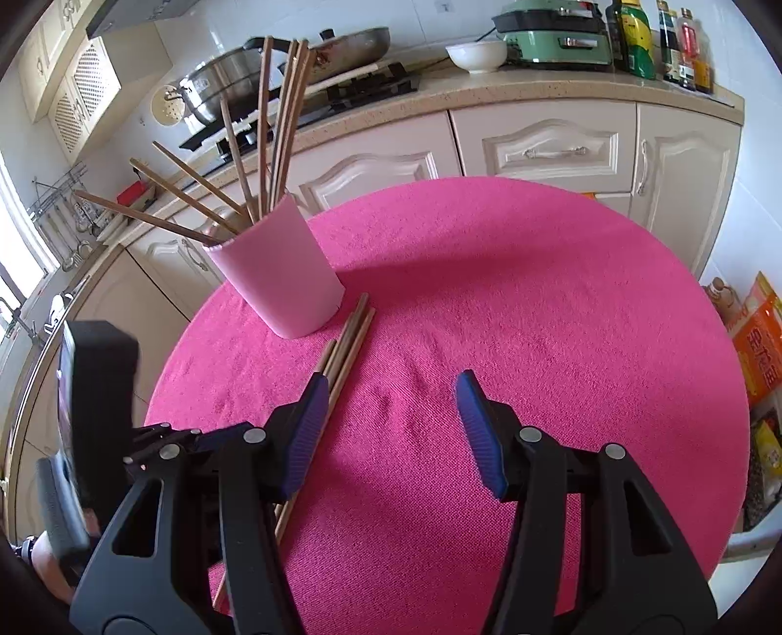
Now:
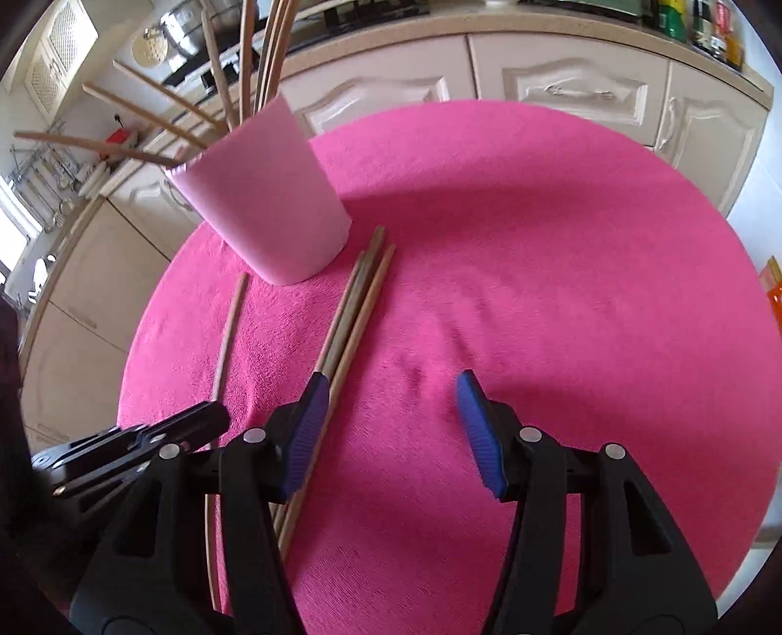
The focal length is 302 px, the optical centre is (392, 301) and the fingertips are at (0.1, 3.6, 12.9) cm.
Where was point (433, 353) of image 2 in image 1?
[398, 385]
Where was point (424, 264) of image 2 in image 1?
[397, 321]
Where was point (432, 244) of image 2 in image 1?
[405, 304]
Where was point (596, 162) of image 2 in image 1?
[548, 226]
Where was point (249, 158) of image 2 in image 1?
[266, 243]
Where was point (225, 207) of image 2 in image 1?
[247, 277]
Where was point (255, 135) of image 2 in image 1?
[271, 226]
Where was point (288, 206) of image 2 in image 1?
[295, 279]
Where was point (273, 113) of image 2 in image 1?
[284, 209]
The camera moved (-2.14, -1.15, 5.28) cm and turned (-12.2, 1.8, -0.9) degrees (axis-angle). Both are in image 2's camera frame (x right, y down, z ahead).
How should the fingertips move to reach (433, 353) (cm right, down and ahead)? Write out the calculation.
Match in image 1: (398, 385)
Lens distortion: small
Corrected for the turn = (398, 385) rotated by (12.2, -1.8, 0.9) degrees = (388, 319)
Disparity in x = 388 − 433 = -45 px
Pixels from centre = 388 − 392 = -4 px
Depth = (focal length × move right − pixels from centre × move ahead) ÷ disparity = (302 × (-2.14) − (-4) × 5.28) ÷ (-45) = (-646.28 − (-21.12)) ÷ (-45) = -625.16 ÷ (-45) = 13.9 cm
Right of the camera = (x − centre x) × depth ÷ focal length = (433 − 392) × 13.9 ÷ 302 = 1.9 cm
Down from the camera = (y − centre y) × depth ÷ focal length = (353 − 301) × 13.9 ÷ 302 = 2.4 cm
From the fingertips = (right, down, depth) − fingertips = (1.9, 2.4, 13.9) − (0.1, 3.6, 12.9) = (1.8, -1.2, 1.0) cm
Between the fingers? maybe
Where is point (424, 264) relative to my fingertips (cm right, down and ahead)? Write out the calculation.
Match in image 1: (397, 321)
Lens distortion: small
Corrected for the turn = (397, 321) rotated by (12.2, -1.8, 0.9) degrees = (388, 256)
Disparity in x = 388 − 424 = -36 px
Pixels from centre = 388 − 392 = -4 px
Depth = (focal length × move right − pixels from centre × move ahead) ÷ disparity = (302 × (-2.14) − (-4) × 5.28) ÷ (-36) = (-646.28 − (-21.12)) ÷ (-36) = -625.16 ÷ (-36) = 17.4 cm
Right of the camera = (x − centre x) × depth ÷ focal length = (424 − 392) × 17.4 ÷ 302 = 1.8 cm
Down from the camera = (y − centre y) × depth ÷ focal length = (264 − 301) × 17.4 ÷ 302 = -2.1 cm
From the fingertips = (right, down, depth) − fingertips = (1.8, -2.1, 17.4) − (0.1, 3.6, 12.9) = (1.7, -5.7, 4.5) cm
Between the fingers? no
